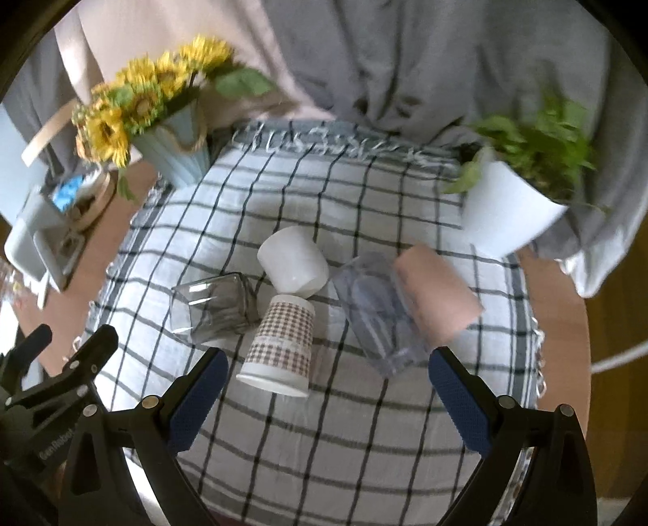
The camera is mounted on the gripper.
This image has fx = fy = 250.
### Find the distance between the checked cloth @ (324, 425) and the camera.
23.9 cm

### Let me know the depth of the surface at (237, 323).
26.9 cm

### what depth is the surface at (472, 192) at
29.7 cm

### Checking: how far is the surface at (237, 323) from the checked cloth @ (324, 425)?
15.0 cm

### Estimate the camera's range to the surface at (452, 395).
8.1 cm

